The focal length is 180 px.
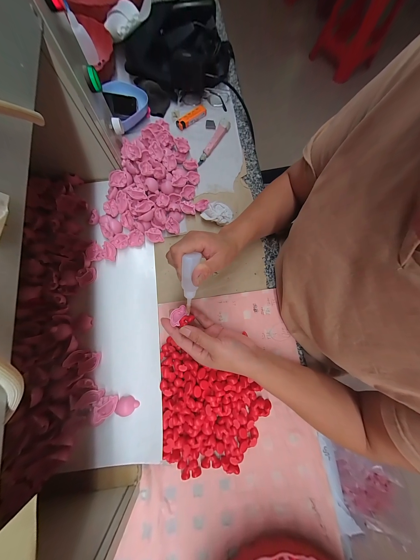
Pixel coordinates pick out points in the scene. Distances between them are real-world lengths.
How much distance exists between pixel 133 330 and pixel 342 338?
1.079 feet

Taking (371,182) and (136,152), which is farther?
(136,152)

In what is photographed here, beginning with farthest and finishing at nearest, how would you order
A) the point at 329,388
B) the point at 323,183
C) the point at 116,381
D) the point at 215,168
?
1. the point at 215,168
2. the point at 116,381
3. the point at 329,388
4. the point at 323,183

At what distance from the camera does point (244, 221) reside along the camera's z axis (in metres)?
0.318

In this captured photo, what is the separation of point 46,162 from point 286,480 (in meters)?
0.691

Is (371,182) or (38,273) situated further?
(38,273)

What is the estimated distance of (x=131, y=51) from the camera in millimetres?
443

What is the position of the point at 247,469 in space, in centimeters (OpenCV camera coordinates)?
(6.2, 31.0, 29.2)

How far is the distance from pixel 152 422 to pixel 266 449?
196 mm

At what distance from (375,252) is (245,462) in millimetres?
364

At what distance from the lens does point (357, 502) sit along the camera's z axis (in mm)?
703

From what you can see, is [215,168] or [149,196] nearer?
[149,196]

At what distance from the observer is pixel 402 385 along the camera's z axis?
179 millimetres

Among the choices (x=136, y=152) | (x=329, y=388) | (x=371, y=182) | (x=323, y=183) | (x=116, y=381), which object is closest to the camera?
(x=371, y=182)

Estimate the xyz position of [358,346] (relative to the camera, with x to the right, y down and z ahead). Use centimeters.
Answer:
(17.5, 7.9, 21.1)

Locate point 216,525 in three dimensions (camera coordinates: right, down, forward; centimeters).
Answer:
(1.0, 38.0, 27.7)

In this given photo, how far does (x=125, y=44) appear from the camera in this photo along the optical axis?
442 millimetres

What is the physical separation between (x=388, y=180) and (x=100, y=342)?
44.3cm

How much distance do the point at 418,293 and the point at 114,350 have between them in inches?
15.91

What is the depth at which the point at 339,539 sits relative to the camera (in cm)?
27.4

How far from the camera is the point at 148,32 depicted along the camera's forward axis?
44.2 cm

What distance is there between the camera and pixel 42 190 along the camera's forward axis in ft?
1.124

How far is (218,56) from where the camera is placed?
458 mm
